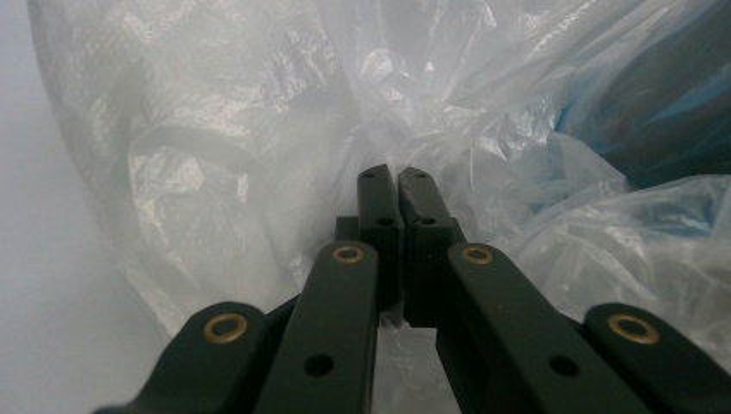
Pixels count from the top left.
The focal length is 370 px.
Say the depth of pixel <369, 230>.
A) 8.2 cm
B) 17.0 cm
A

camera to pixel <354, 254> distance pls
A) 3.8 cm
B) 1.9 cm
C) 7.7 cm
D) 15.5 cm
C

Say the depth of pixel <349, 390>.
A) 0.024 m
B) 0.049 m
B

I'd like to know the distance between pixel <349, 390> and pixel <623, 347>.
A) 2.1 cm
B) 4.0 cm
B

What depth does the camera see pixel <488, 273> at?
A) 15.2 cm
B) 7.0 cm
B

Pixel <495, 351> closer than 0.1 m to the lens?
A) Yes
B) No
A

